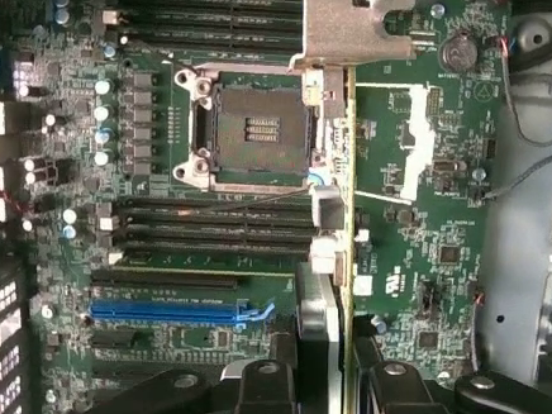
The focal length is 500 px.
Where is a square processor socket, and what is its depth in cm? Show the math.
Position in the image: (262, 125)
Edge pixels: (215, 128), (309, 131)
Apparent size = √((309 - 215)² + (131 - 128)²) = 94 px
Real size ≈ 5.5 cm
Depth = focal length · real size / apparent size = 500 · 5.5 / 94 = 29.3 cm
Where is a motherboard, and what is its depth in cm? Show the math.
Position in the image: (189, 180)
Edge pixels: (7, 189), (484, 211)
Apparent size = √((484 - 7)² + (211 - 189)²) = 478 px
Real size ≈ 28.9 cm
Depth = focal length · real size / apparent size = 500 · 28.9 / 478 = 30.2 cm
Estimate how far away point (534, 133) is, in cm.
32.0
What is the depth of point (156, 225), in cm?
30.3
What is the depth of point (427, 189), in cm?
30.8
